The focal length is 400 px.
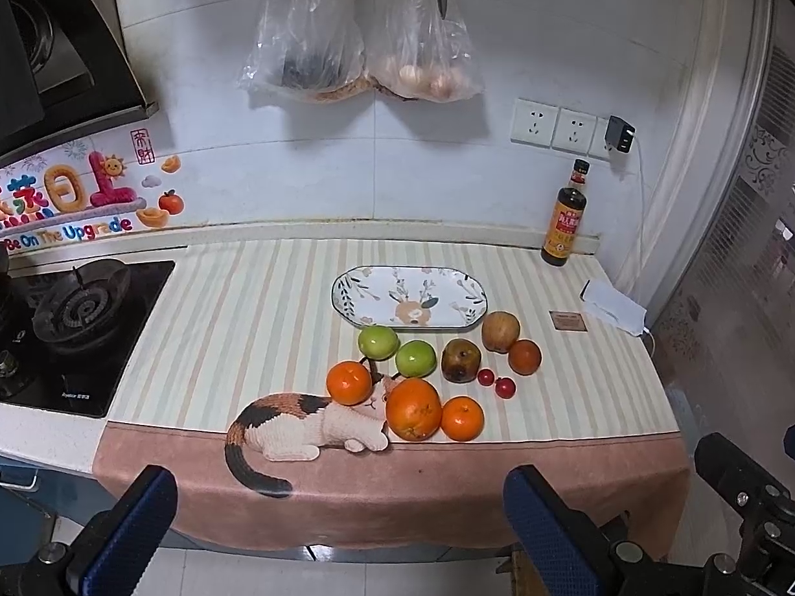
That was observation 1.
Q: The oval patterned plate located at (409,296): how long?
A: 11.4 inches.
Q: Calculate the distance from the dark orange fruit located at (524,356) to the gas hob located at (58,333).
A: 34.3 inches.
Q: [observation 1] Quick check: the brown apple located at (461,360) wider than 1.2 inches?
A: Yes.
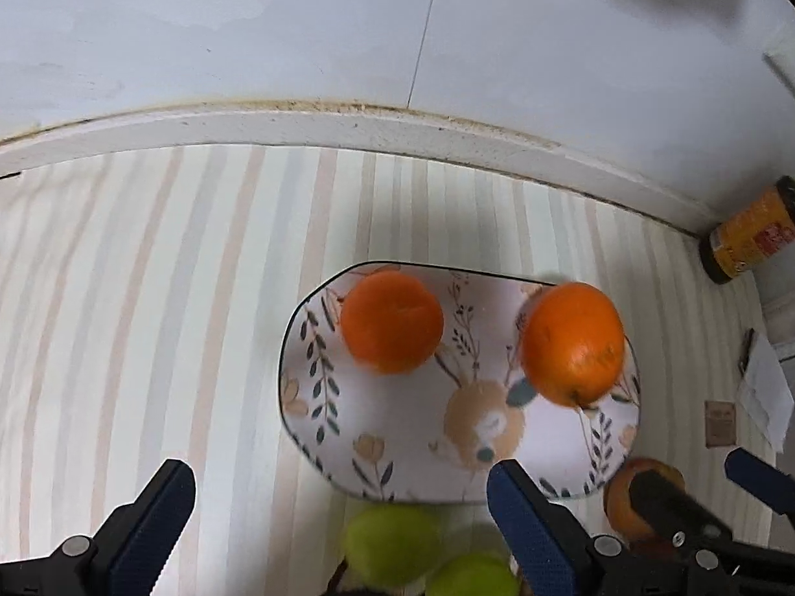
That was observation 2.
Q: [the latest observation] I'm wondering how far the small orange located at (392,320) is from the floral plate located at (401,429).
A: 3.1 inches.
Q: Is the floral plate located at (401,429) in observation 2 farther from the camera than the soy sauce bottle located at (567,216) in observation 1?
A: No.
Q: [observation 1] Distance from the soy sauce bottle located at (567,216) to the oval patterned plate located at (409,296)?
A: 15.1 inches.
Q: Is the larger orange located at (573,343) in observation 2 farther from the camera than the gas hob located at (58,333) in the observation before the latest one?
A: No.
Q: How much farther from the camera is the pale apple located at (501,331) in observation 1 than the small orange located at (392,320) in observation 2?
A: 14.7 inches.
